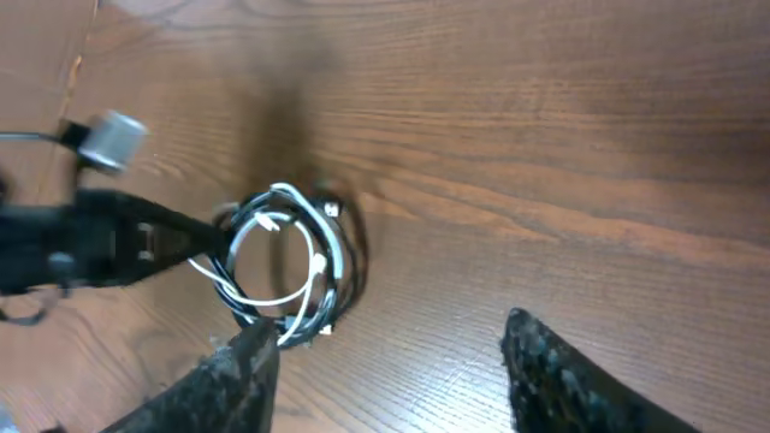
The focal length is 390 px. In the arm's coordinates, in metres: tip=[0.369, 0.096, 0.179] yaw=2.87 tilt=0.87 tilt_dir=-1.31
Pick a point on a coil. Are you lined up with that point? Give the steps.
Coil: pixel (286, 265)
Spot straight below the gripper: (535, 342)
Offset right in the image ≈ -0.221 m
Offset up in the image ≈ 0.068 m
Image right, in the arm's axes = (cos(yaw), sin(yaw)) = (cos(2.87), sin(2.87)) = (-0.963, 0.268)
Image up, in the arm's axes = (-sin(yaw), cos(yaw)) = (-0.268, -0.963)
Move = offset right × image right + offset up × image up = -0.221 × (-0.963, 0.268) + 0.068 × (-0.268, -0.963) = (0.195, -0.125) m
Goal = tip + move = (0.369, 0.096) + (0.195, -0.125) = (0.564, -0.029) m
Length of the move = √(0.195² + (-0.125)²) = 0.232 m
Lined up (within 0.02 m)? 0.232 ≥ 0.02, so no
